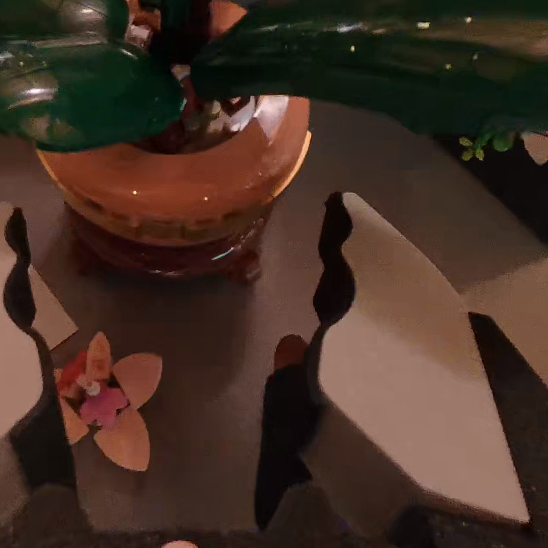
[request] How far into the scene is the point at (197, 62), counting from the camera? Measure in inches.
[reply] 3.9 inches
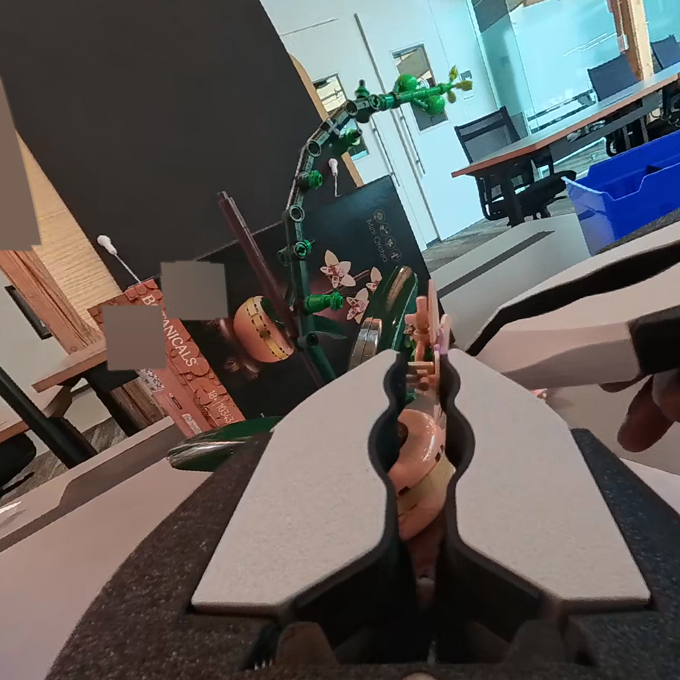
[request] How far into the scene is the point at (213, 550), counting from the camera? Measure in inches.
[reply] 2.9 inches
